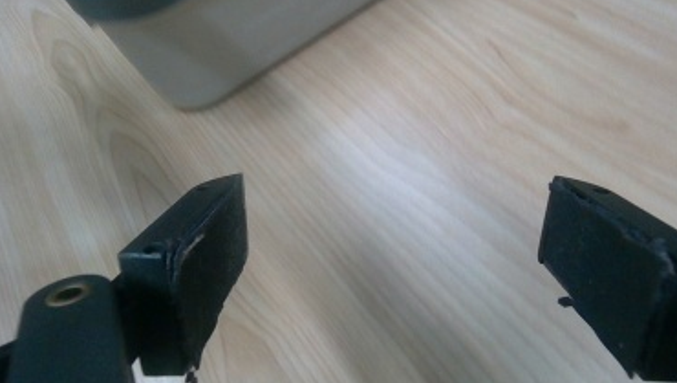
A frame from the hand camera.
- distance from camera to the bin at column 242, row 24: 0.22 m
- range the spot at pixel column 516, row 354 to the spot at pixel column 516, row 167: 0.09 m
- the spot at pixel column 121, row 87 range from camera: 0.28 m
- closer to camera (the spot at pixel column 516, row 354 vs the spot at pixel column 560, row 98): the spot at pixel column 516, row 354
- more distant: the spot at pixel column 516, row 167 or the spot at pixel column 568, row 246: the spot at pixel column 516, row 167
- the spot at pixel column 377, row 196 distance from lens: 0.21 m
